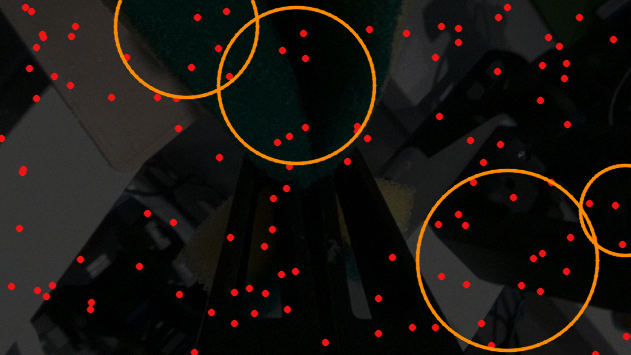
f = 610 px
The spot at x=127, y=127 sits 48.8 centimeters from the camera.
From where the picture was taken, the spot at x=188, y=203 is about 121.8 centimeters away.
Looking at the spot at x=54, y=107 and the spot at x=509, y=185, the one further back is the spot at x=54, y=107.
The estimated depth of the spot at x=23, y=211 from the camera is 43.5 centimeters.
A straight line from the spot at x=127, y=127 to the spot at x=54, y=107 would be 6.0 centimeters long.
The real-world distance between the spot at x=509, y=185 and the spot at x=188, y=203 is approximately 93.8 centimeters.
